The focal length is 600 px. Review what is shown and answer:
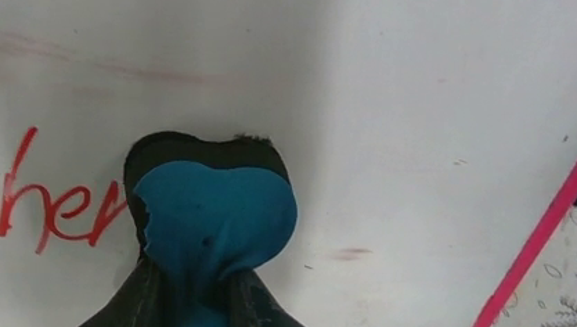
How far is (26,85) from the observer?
12.0 centimetres

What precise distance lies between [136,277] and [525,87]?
0.09 meters

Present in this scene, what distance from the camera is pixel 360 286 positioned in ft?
0.59

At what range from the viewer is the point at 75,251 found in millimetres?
154

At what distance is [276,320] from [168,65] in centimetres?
5.6

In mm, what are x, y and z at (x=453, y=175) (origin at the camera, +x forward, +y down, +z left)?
(155, 3, -40)

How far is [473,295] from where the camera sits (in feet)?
0.63

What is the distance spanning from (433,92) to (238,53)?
0.146ft

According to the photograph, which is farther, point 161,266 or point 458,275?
point 458,275

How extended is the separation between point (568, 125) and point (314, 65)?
65 millimetres

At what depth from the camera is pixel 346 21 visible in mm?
123

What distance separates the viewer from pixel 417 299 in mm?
189

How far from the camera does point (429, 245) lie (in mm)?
172

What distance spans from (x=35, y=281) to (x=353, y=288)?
93 millimetres

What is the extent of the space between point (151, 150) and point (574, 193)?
0.11 metres

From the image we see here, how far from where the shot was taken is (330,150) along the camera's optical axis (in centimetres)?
14.4

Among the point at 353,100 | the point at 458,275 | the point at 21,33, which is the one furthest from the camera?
the point at 458,275

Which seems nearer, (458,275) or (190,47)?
(190,47)

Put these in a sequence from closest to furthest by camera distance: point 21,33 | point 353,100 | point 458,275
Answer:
point 21,33
point 353,100
point 458,275

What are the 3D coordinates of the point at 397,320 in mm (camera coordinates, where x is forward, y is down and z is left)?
(196, 50, -34)

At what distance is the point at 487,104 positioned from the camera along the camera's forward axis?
0.14 metres

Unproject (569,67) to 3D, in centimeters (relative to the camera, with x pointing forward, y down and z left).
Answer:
(14.0, -2.0, -5.9)
